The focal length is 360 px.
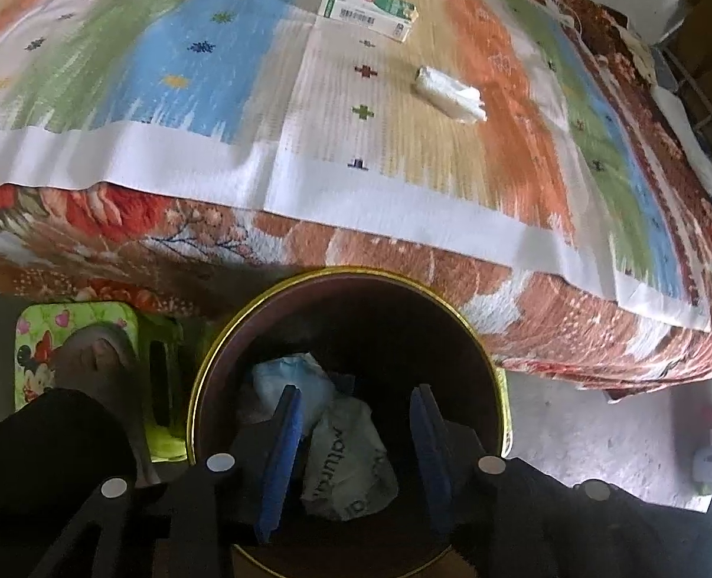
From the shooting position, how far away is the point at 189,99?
211 mm

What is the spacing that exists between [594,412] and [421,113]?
1185 millimetres

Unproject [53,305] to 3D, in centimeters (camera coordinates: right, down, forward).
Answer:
(-44.4, 1.6, 39.5)

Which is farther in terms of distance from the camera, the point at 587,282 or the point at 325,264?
the point at 587,282

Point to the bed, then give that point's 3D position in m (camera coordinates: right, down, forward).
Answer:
(409, 272), at (0.040, -0.012, 0.269)

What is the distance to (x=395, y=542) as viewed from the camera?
0.256 m

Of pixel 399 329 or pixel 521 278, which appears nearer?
pixel 521 278

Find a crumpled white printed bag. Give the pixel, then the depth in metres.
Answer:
(350, 468), 0.359 metres

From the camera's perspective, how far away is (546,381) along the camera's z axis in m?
0.950

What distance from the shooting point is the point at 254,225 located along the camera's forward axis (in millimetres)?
226

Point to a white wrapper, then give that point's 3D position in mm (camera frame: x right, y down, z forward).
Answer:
(450,94), at (81, -169, 273)

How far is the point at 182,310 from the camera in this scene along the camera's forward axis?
46.0cm

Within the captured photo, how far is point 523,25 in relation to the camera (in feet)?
1.714

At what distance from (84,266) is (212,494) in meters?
0.325

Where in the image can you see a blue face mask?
[290,380]

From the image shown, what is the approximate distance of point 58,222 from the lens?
0.201 metres

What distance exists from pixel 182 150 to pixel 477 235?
0.701ft

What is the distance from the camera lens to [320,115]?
0.238 m

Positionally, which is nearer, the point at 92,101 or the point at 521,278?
the point at 92,101

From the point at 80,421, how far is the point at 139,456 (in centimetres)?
18.1

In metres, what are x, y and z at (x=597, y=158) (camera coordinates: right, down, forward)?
(0.330, -0.184, 0.395)
